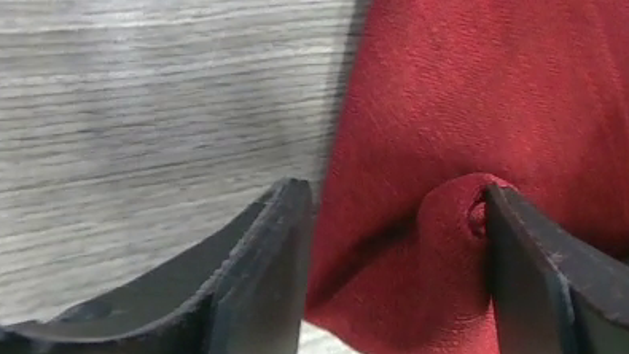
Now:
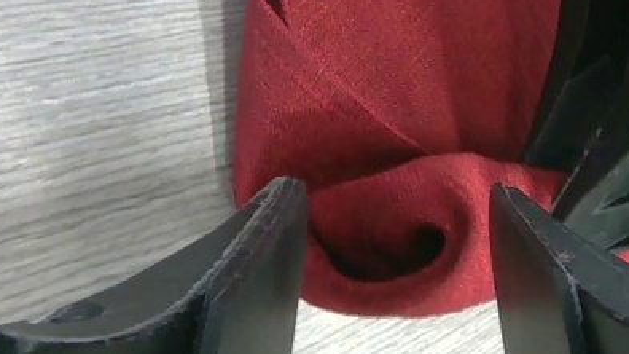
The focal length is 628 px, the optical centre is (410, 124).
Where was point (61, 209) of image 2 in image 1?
hidden
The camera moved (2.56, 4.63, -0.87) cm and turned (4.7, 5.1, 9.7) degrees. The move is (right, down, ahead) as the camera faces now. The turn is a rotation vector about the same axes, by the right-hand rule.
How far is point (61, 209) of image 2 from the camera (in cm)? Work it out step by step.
Match in image 1: hidden, so can't triangulate
Depth ≈ 15.1 cm
